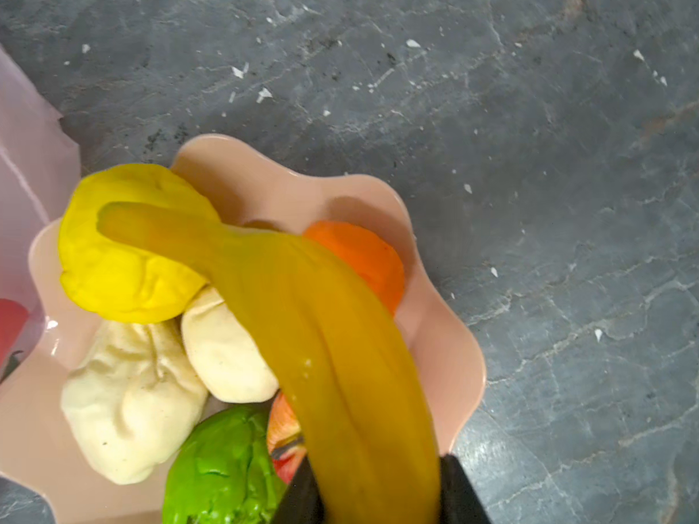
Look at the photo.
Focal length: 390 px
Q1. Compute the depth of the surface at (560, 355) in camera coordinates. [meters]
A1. approximately 0.250 meters

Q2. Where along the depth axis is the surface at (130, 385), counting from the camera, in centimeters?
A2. approximately 20.2 centimeters

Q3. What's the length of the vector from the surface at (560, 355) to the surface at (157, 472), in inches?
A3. approximately 10.1 inches

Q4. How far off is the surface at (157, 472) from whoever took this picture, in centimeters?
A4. approximately 23.5 centimeters

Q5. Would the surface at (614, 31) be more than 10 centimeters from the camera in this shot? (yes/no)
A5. yes

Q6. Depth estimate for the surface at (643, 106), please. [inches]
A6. approximately 10.0 inches

